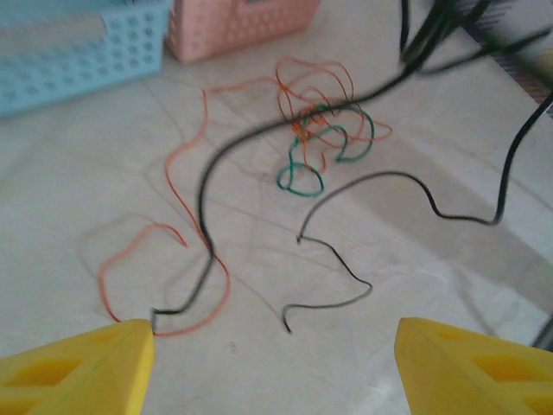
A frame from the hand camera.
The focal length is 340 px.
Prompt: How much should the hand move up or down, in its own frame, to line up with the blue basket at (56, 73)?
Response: up by 0.052 m

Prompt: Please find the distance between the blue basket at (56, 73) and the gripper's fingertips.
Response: 0.287 m

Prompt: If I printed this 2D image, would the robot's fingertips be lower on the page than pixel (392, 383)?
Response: no

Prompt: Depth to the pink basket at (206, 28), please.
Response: 0.328 m

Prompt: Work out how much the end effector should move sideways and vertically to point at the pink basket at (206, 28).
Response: left by 0.064 m, then up by 0.086 m

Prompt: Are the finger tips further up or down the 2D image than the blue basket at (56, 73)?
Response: down

